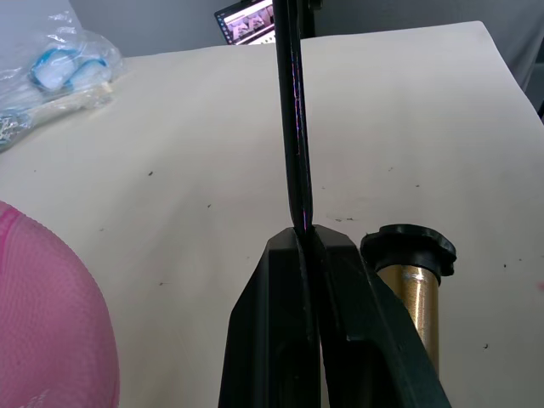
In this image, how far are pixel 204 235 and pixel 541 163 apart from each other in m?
0.249

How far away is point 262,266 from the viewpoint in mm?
74

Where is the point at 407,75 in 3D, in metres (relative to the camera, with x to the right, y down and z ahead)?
(0.158, -0.150, 0.388)

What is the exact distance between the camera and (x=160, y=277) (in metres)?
0.219

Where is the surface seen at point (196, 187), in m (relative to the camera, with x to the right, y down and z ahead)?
(-0.066, -0.013, 0.290)

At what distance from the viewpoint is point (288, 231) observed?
0.092m

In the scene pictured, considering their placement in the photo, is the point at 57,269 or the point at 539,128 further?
the point at 539,128

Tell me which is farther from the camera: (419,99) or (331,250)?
(419,99)

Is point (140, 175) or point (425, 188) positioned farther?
point (140, 175)

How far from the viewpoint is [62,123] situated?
1.587ft

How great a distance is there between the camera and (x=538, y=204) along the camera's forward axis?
0.680 ft

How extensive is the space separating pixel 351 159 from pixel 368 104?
3.95 inches

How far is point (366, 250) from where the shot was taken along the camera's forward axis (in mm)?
166

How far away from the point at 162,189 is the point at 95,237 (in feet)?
0.224

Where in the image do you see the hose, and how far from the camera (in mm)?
[291,128], 91 mm

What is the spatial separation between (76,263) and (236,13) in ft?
3.117

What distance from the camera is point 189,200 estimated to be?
0.910 ft

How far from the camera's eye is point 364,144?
29.2cm
